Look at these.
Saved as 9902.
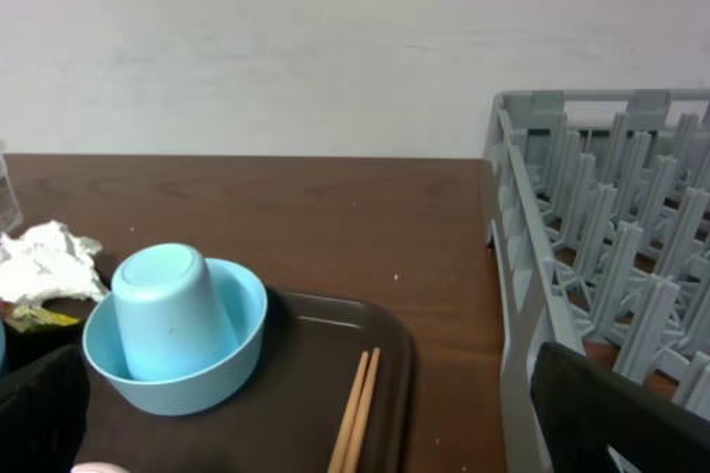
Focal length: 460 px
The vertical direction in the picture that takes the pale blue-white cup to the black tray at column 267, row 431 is down.
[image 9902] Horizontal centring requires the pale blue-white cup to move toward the right.
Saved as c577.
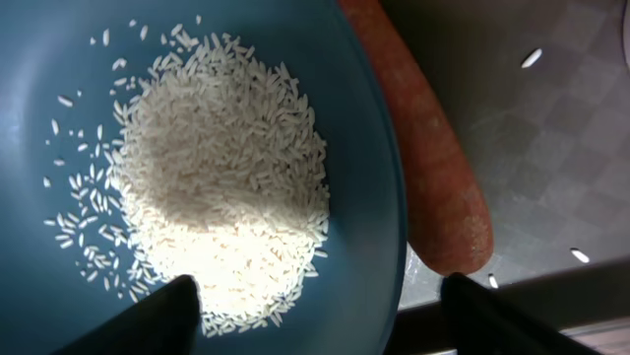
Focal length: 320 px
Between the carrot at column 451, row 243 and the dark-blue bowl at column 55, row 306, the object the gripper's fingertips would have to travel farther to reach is the dark-blue bowl.
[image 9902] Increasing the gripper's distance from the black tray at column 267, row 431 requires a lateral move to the right.
